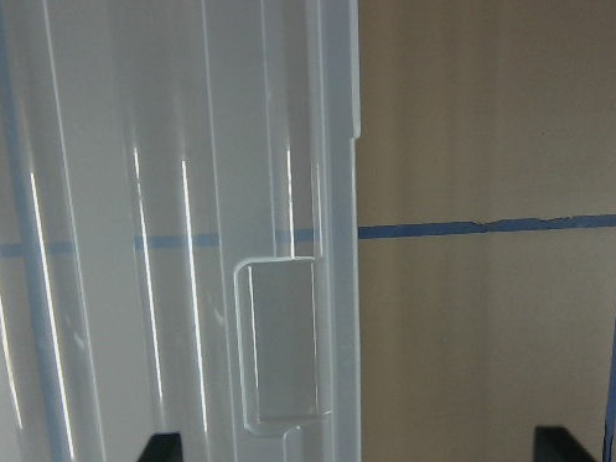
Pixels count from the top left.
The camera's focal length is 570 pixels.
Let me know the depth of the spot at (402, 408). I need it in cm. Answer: I'd say 48.9 cm.
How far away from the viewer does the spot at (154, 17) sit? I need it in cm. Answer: Its depth is about 40.1 cm.
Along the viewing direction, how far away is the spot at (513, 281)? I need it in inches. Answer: Somewhere near 18.6 in.
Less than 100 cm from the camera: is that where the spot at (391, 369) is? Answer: yes
